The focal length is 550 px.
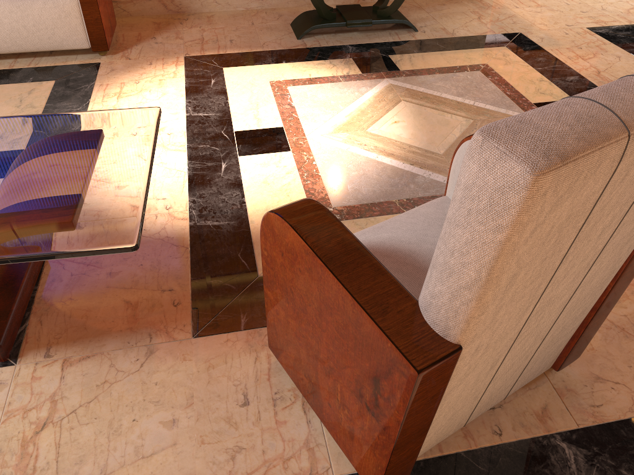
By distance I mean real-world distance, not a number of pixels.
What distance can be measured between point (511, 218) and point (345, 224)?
1.39 meters

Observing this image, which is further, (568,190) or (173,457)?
(173,457)

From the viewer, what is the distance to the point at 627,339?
1670 mm

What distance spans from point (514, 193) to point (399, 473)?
31.0 inches

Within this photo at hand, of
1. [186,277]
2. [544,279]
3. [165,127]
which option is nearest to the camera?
[544,279]

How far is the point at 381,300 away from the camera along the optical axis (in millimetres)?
1004

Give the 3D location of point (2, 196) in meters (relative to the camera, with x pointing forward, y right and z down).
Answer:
(1.41, -0.81, -0.05)

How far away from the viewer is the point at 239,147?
2.56m

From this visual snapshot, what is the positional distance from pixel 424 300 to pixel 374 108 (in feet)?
6.72

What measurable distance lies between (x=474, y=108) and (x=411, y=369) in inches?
88.6

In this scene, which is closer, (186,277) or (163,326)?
(163,326)

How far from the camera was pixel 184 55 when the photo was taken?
346 cm

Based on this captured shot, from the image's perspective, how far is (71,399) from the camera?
150 centimetres

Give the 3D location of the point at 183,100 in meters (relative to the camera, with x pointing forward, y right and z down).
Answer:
(2.96, -0.72, -0.62)

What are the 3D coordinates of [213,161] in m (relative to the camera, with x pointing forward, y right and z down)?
(2.47, -0.46, -0.24)

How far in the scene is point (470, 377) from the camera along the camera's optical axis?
110 cm

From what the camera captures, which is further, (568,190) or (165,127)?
(165,127)

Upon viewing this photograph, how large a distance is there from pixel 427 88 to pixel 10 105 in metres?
2.25

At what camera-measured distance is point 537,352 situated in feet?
4.24

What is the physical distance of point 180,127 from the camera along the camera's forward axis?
272 centimetres

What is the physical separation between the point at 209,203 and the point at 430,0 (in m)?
3.05

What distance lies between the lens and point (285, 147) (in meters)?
2.57

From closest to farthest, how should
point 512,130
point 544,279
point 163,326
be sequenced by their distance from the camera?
1. point 512,130
2. point 544,279
3. point 163,326
